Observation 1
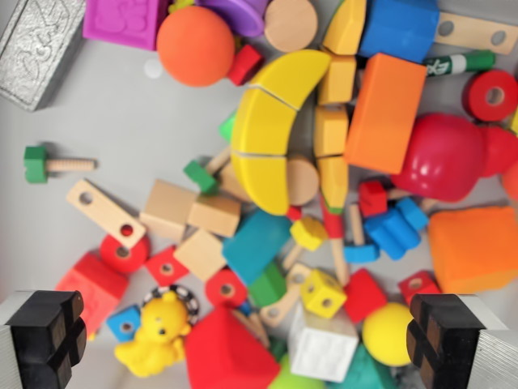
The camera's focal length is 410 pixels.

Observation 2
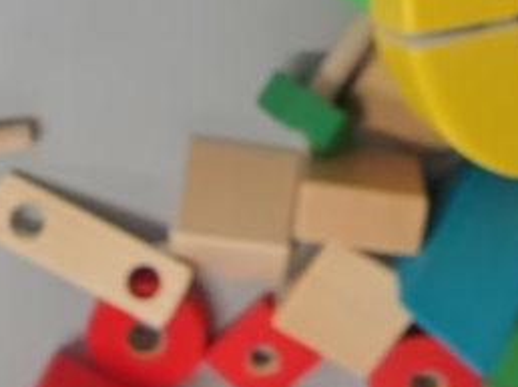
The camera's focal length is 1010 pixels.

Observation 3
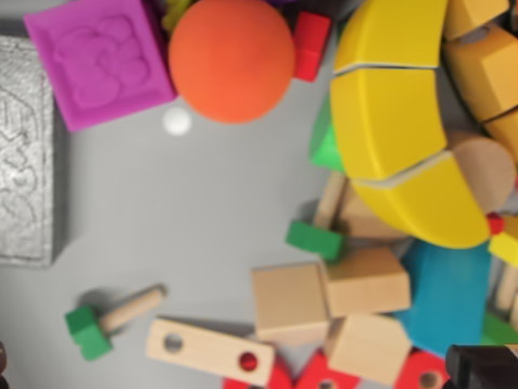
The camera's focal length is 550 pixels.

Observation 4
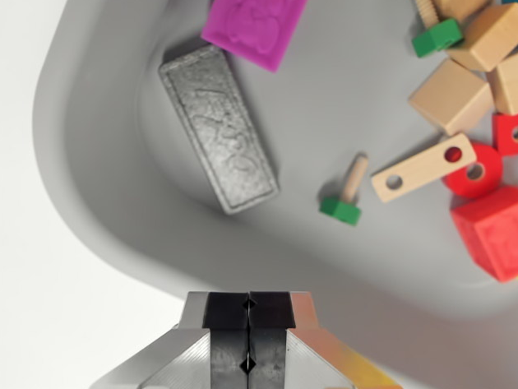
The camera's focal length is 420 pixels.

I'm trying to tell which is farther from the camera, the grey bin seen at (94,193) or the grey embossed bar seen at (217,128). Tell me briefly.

The grey embossed bar.

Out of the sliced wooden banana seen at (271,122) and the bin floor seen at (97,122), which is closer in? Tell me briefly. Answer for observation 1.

The closer one is the sliced wooden banana.

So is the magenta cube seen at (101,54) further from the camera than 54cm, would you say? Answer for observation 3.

no

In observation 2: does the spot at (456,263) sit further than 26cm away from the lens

yes

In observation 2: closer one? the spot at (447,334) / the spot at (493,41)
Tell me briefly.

The nearer one is the spot at (493,41).

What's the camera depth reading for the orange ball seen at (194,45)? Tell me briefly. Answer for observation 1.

30.2cm.

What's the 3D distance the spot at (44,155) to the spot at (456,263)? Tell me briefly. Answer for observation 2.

~15.7cm

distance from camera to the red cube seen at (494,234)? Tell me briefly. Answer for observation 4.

Somewhere near 33.8cm.

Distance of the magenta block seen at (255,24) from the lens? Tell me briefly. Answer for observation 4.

Approximately 27.2cm.

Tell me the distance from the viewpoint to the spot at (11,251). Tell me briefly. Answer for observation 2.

Depth: 40.9cm.

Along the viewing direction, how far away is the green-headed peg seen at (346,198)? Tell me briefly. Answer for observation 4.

35.1cm or so.

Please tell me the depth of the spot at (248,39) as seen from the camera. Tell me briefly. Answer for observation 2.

Roughly 36.8cm.

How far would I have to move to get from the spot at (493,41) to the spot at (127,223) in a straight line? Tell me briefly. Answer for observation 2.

The distance is about 17.0cm.

